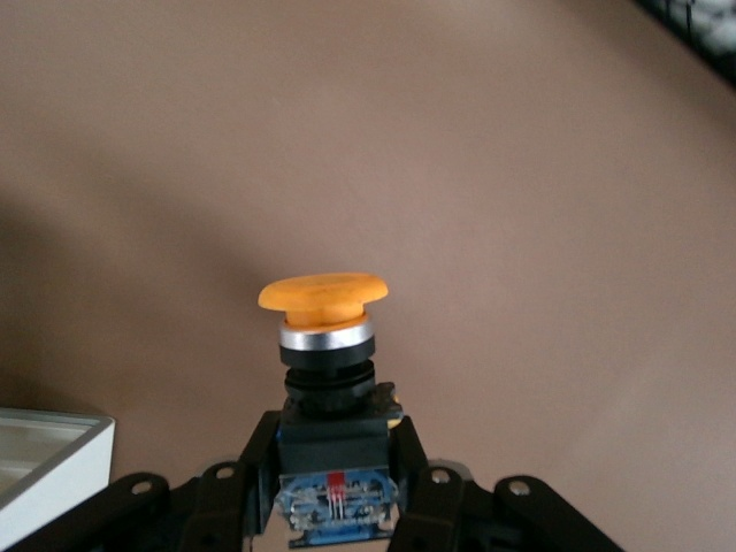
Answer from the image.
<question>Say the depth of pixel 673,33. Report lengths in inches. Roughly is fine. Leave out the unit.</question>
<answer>16</answer>
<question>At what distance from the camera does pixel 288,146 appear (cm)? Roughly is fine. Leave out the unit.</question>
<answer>41</answer>
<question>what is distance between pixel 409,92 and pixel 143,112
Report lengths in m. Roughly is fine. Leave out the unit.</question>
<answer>0.24</answer>
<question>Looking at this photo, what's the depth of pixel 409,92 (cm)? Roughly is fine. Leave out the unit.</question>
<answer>41</answer>
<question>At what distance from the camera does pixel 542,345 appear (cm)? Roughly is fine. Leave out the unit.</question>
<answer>43</answer>
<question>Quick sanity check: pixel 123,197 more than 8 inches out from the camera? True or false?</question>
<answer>True.</answer>
